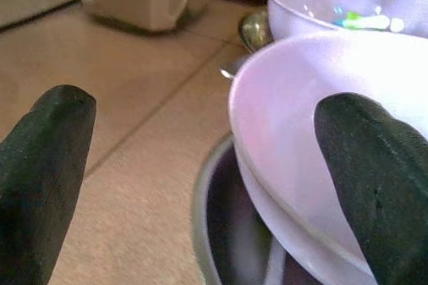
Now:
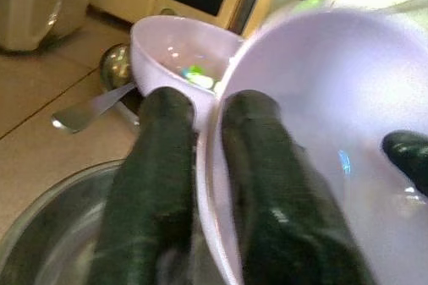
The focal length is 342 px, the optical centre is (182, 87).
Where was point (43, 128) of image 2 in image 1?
[196, 95]
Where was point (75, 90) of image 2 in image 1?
[216, 60]
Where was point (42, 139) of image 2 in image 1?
[198, 102]
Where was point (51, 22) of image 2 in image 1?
out of view
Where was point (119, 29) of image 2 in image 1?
[243, 3]
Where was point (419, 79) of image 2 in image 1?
out of view
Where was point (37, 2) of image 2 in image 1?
out of view
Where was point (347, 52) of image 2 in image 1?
out of view
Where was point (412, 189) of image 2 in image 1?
out of view
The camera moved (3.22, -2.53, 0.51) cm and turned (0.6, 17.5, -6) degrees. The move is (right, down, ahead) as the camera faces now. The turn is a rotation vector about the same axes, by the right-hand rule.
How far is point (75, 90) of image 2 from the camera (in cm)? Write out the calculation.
Match in image 1: (216, 60)
Lens distortion: small
With the camera's turn undone = (216, 60) rotated by (-0.6, -17.5, 6) degrees = (113, 61)
Parallax in x = 113 − 75 = 38 px
Pixels from centre = 113 − 182 = -69 px
Depth = (focal length × move right − pixels from centre × move ahead) ÷ parallax = (342 × 3.22 − (-69) × 0.51) ÷ 38 = (1101.24 − (-35.19)) ÷ 38 = 1136.43 ÷ 38 = 29.9 cm
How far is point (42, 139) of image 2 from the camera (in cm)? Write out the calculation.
Match in image 1: (198, 102)
Lens distortion: small
With the camera's turn undone = (198, 102) rotated by (-0.6, -17.5, 6) degrees = (90, 102)
Parallax in x = 90 − 42 = 48 px
Pixels from centre = 90 − 182 = -92 px
Depth = (focal length × move right − pixels from centre × move ahead) ÷ parallax = (342 × 3.22 − (-92) × 0.51) ÷ 48 = (1101.24 − (-46.92)) ÷ 48 = 1148.16 ÷ 48 = 23.9 cm
